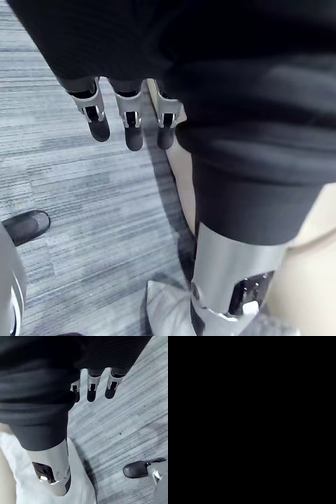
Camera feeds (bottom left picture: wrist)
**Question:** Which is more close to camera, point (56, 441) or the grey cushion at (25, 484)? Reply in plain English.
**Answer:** Of the two, point (56, 441) and the grey cushion at (25, 484), the one nearest the camera is point (56, 441).

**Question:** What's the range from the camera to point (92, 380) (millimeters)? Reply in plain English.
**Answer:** From the lens, point (92, 380) is about 143 millimeters away.

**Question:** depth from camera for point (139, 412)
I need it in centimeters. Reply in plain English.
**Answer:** Seen from the camera, point (139, 412) lies at a depth of 57.8 centimeters.

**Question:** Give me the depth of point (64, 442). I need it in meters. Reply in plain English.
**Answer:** Point (64, 442) is at a depth of 0.067 meters.

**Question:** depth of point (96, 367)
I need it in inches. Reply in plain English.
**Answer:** The z-distance from the camera to point (96, 367) is 2.8 inches.

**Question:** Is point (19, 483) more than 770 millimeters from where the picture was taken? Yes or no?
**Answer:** no

